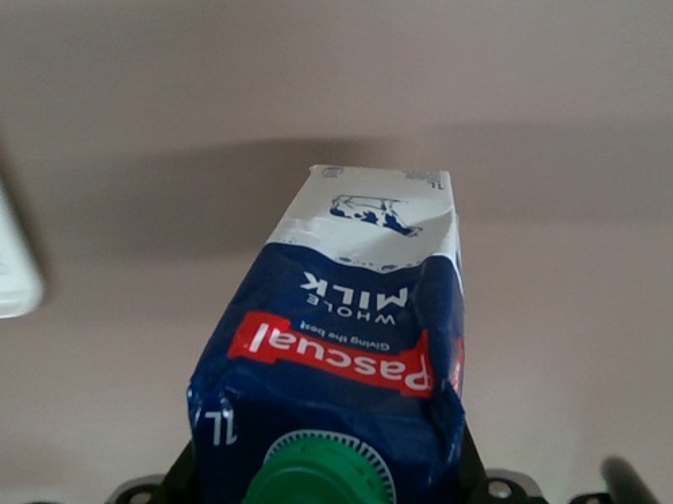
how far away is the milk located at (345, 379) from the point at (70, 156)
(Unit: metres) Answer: 0.346
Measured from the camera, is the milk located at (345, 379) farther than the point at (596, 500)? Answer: Yes
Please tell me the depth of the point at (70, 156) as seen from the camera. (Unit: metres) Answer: 0.395
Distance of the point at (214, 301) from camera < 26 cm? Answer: No
